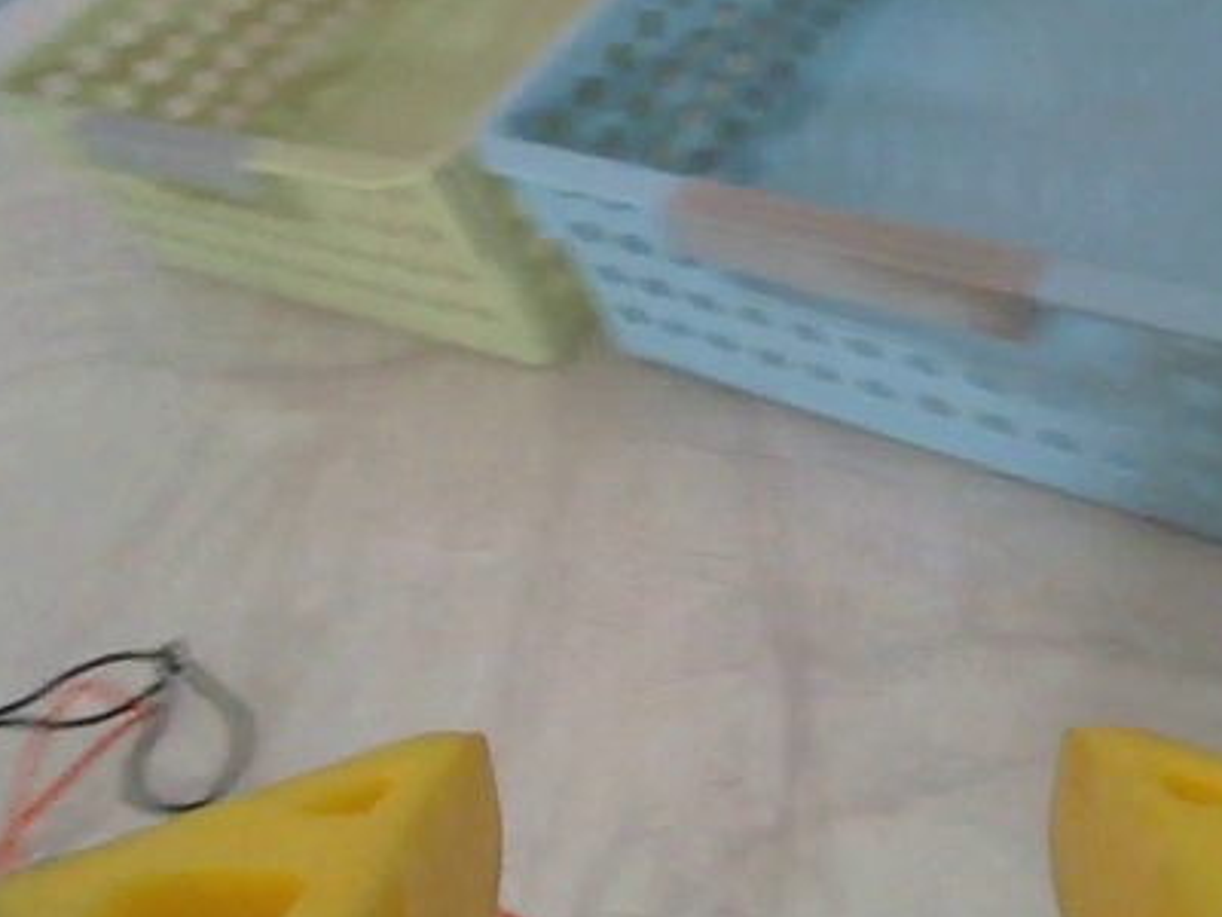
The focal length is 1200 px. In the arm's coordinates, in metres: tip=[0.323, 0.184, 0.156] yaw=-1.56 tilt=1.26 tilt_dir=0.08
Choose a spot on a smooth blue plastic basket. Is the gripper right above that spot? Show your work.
Smooth blue plastic basket: at (1049, 129)
Where the gripper would land: below the image
Gap right in the image ≈ 0.057 m
Gap up in the image ≈ 0.255 m
Image right, in the arm's axes = (cos(yaw), sin(yaw)) = (cos(-1.56), sin(-1.56)) = (0.011, -1.000)
Image up, in the arm's axes = (-sin(yaw), cos(yaw)) = (1.000, 0.011)
Move = gap right × image right + gap up × image up = 0.057 × (0.011, -1.000) + 0.255 × (1.000, 0.011) = (0.256, -0.054) m
Goal = tip + move = (0.323, 0.184) + (0.256, -0.054) = (0.579, 0.130) m
Distance to move = √(0.256² + (-0.054)²) = 0.262 m
Lined up (within 0.02 m)? 0.262 ≥ 0.02, so no
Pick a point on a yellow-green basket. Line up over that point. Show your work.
Yellow-green basket: at (273, 99)
Where the gripper would land: below the image
Gap right in the image ≈ -0.222 m
Gap up in the image ≈ 0.355 m
Image right, in the arm's axes = (cos(yaw), sin(yaw)) = (cos(-1.56), sin(-1.56)) = (0.011, -1.000)
Image up, in the arm's axes = (-sin(yaw), cos(yaw)) = (1.000, 0.011)
Move = gap right × image right + gap up × image up = -0.222 × (0.011, -1.000) + 0.355 × (1.000, 0.011) = (0.353, 0.226) m
Goal = tip + move = (0.323, 0.184) + (0.353, 0.226) = (0.676, 0.410) m
Distance to move = √(0.353² + 0.226²) = 0.419 m
Lined up before the move (within 0.02 m)? 0.419 ≥ 0.02, so no
